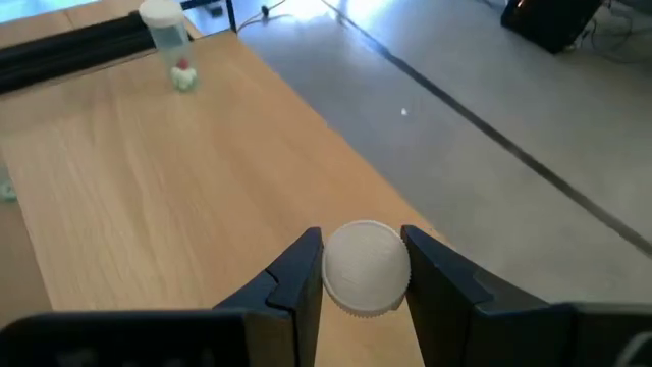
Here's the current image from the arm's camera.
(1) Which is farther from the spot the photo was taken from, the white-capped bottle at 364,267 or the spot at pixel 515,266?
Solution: the spot at pixel 515,266
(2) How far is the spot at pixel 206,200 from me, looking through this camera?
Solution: 20.7 centimeters
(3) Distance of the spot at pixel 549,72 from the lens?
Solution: 202.1 centimeters
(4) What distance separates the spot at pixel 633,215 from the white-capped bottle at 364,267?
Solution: 189.5 centimeters
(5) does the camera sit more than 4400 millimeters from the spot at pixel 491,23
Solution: no
